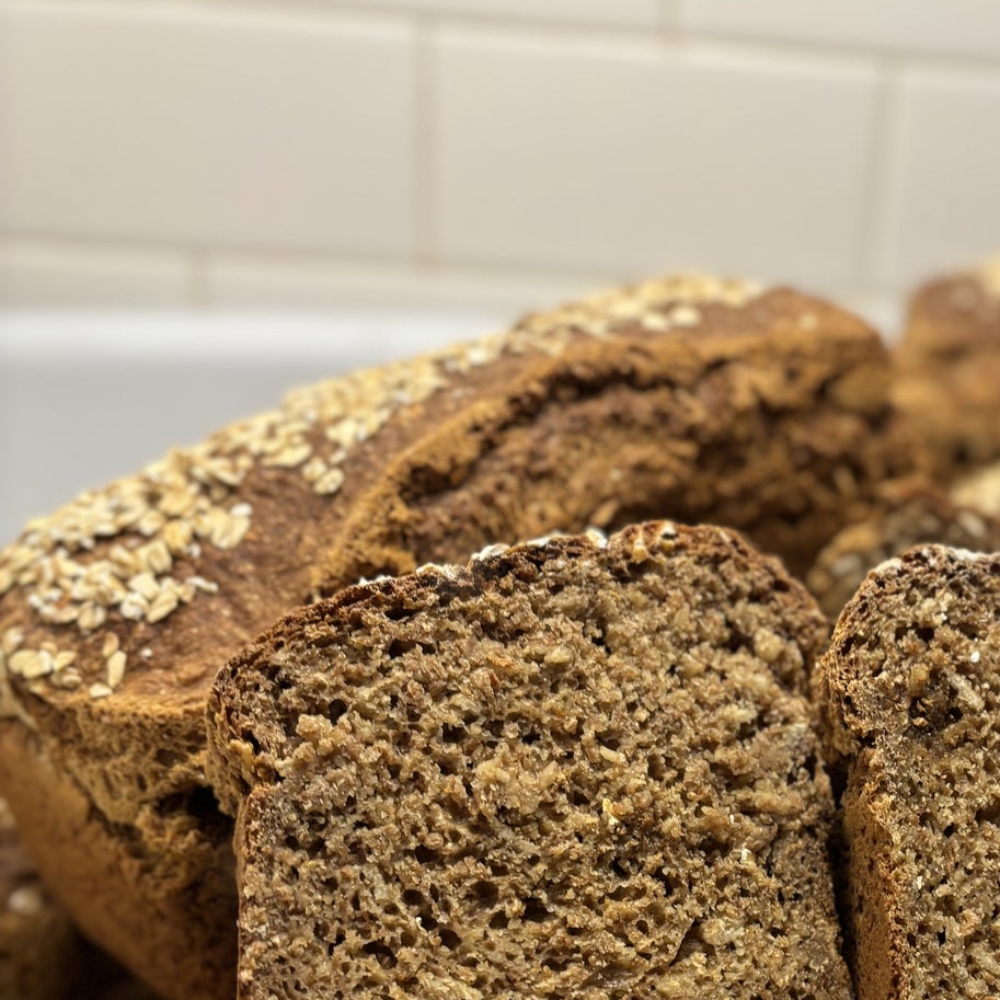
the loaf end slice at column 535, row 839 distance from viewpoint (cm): 42.6
